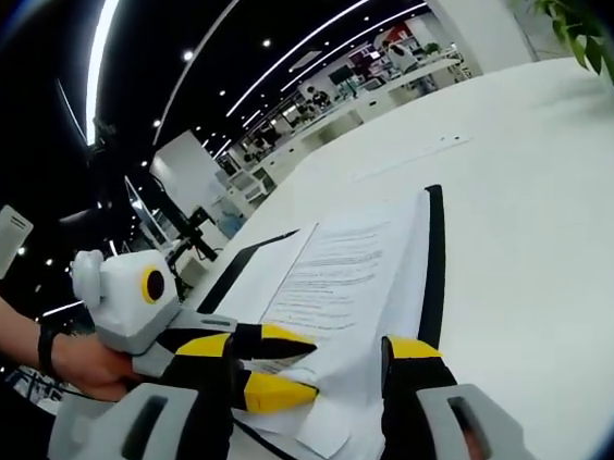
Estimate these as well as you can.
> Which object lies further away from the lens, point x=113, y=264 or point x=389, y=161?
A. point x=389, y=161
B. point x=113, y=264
A
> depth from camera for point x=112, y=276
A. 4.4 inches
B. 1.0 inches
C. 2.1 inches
A
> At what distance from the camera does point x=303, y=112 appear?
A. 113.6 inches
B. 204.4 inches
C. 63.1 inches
B
